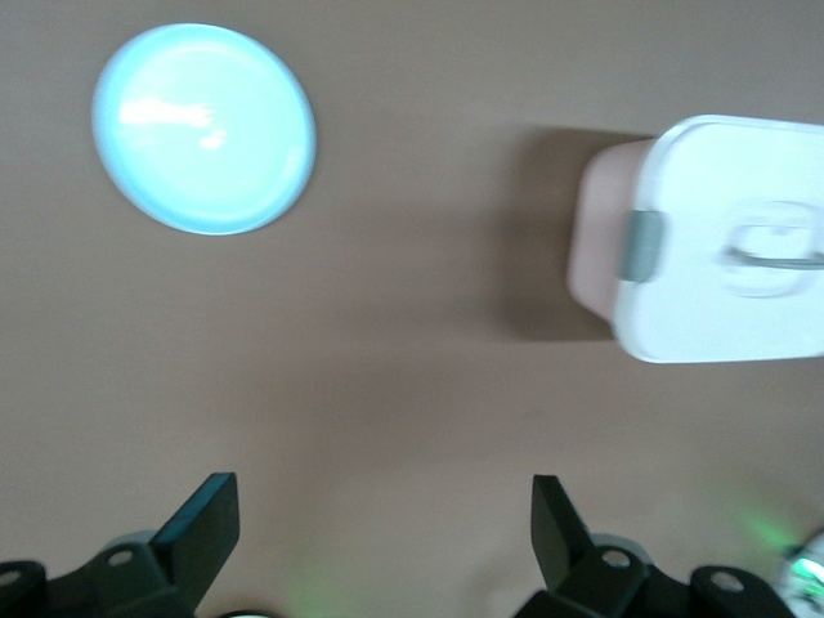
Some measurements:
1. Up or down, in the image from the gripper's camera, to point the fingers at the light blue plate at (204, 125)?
Up
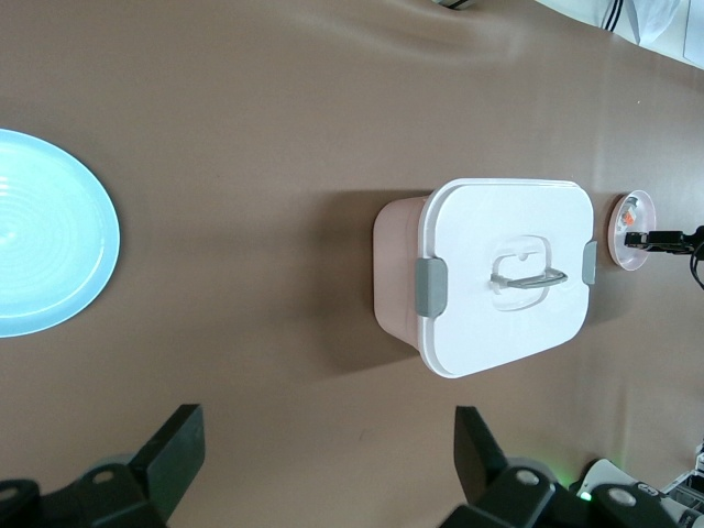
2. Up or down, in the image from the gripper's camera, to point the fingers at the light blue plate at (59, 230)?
Up
